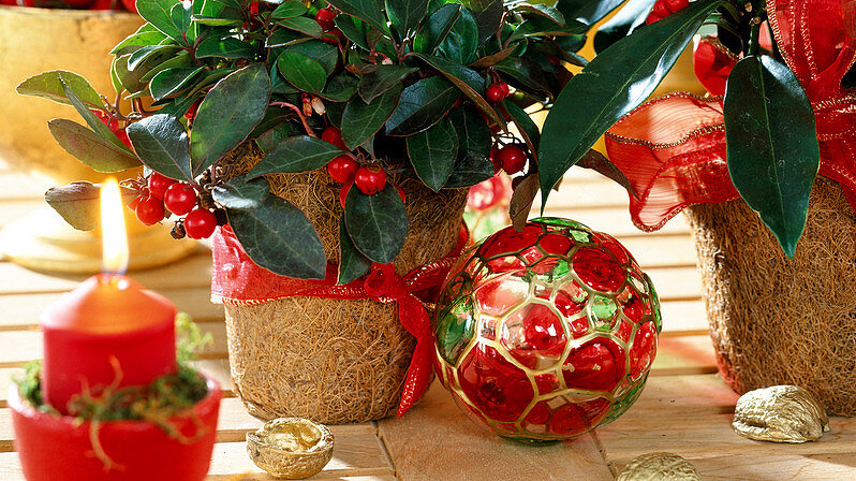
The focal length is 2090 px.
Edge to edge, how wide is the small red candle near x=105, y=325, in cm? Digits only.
4.4
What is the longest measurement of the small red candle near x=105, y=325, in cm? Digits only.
7.6
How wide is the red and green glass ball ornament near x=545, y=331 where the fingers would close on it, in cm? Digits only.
8.4
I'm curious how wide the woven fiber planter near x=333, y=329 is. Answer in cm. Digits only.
10.3
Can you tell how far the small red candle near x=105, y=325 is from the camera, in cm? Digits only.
69.1
